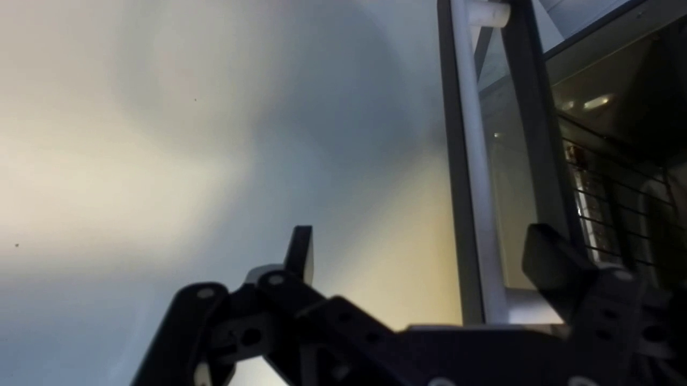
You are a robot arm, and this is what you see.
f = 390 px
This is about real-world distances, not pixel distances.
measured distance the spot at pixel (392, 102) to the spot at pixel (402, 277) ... 162 millimetres
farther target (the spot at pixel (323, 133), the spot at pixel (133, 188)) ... the spot at pixel (323, 133)
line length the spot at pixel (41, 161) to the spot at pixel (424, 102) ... 306 millimetres
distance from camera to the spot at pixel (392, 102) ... 365 millimetres
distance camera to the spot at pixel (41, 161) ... 216 millimetres
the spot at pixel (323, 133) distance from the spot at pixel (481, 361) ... 249 millimetres
